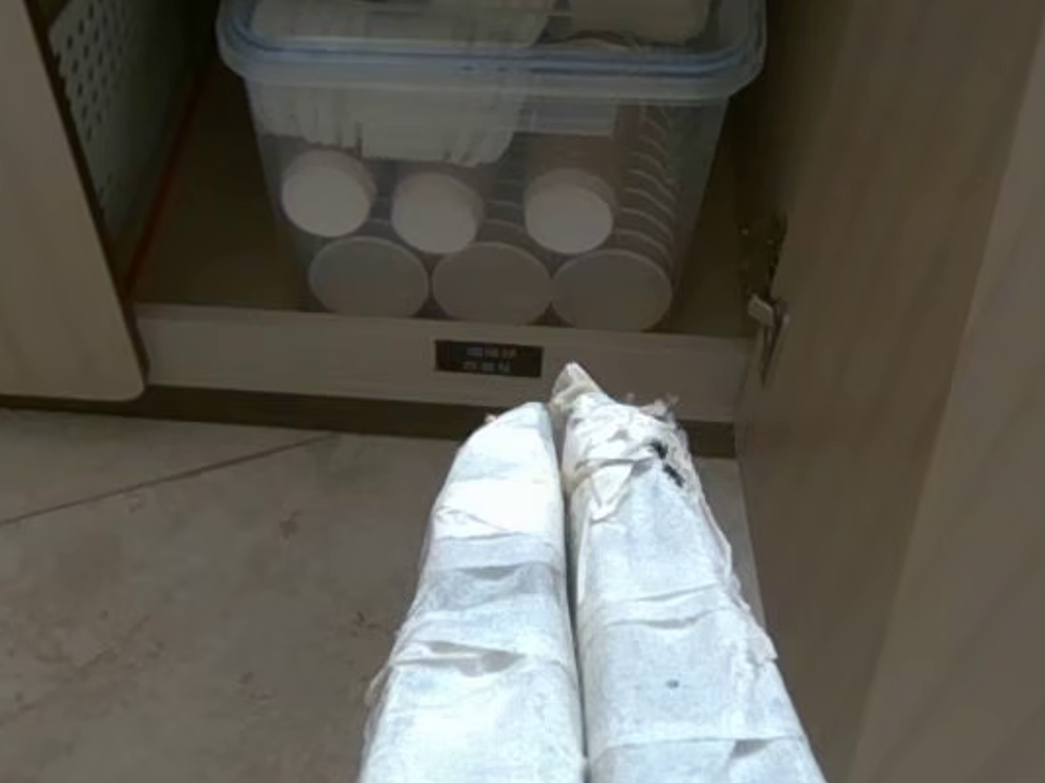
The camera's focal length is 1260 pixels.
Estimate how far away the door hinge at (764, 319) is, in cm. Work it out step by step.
Real size ~ 10.4 cm
Endpoints: (762, 219), (766, 383)
Apparent size = sqrt((766 - 762)**2 + (383 - 219)**2) = 164 px
Depth = focal length * real size / apparent size = 1260 * 10.4 / 164 = 79.9 cm
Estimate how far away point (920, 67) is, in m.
0.516
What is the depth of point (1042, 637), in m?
0.420
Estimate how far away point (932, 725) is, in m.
0.514
